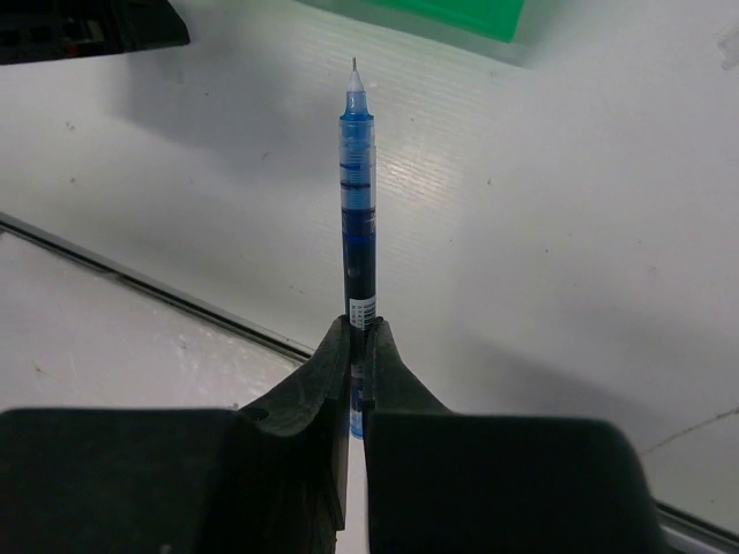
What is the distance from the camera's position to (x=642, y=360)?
0.249m

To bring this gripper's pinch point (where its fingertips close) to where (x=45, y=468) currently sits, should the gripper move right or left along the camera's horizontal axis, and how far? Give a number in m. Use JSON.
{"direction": "left", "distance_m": 0.018}

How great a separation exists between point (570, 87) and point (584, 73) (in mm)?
10

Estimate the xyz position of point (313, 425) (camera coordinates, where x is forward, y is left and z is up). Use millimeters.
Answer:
(68, 10, -23)

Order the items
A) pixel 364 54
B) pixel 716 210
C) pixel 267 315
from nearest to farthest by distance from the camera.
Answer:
pixel 716 210, pixel 364 54, pixel 267 315

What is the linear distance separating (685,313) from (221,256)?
28.4 cm

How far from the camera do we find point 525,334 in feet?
0.865

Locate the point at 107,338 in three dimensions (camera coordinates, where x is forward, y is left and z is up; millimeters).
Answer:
(334, 202, -48)

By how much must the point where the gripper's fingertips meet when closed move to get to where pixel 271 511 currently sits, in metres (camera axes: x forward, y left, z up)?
(-0.104, 0.005, -0.005)

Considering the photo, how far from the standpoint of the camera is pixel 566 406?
260mm

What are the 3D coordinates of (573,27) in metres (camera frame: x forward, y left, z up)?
(0.250, -0.108, 0.138)

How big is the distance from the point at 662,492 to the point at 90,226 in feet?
1.363

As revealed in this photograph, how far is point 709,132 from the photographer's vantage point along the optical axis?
0.774ft

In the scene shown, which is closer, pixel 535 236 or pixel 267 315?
pixel 535 236

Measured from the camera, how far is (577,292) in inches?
10.06

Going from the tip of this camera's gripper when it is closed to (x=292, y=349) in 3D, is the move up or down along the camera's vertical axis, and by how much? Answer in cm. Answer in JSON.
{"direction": "down", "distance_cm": 3.1}

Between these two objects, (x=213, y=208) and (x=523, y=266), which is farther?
(x=213, y=208)

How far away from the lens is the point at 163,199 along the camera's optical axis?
1.050 ft

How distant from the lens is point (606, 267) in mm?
251

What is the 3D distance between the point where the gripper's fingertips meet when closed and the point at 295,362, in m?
0.164

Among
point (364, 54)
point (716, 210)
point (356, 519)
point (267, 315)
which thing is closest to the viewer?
point (356, 519)

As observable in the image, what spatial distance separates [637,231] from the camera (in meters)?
0.247

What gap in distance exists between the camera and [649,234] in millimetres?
245

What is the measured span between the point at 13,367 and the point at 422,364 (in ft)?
1.076

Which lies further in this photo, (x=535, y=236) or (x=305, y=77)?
(x=305, y=77)

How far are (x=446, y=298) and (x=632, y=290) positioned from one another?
103 mm

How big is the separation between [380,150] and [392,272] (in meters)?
0.076
